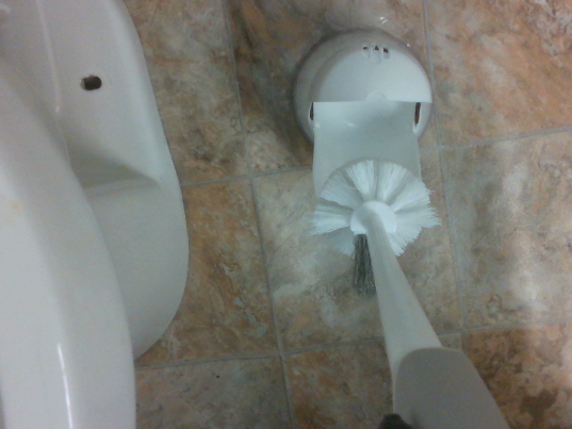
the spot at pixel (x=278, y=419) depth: 68.7 cm
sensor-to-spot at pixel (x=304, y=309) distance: 66.5 cm
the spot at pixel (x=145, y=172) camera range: 62.0 cm
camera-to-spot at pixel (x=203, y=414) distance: 68.9 cm
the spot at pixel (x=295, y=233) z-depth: 65.2 cm
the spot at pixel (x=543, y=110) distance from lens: 62.2 cm
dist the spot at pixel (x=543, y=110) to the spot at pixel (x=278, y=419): 41.1 cm
